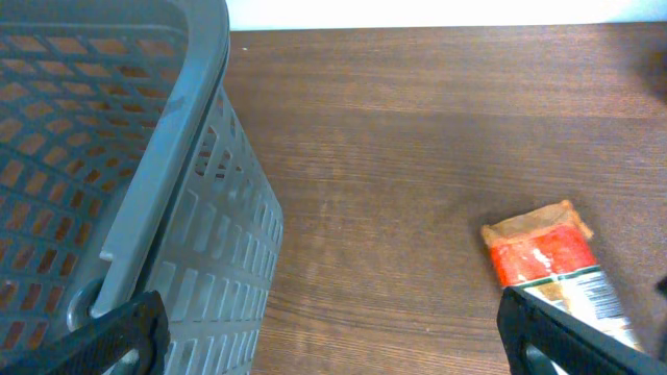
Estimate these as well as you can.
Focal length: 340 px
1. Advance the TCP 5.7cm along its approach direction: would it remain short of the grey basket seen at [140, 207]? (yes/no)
No.
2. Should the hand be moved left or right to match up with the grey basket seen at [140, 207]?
Relative to the gripper, the grey basket seen at [140, 207] is on the left.
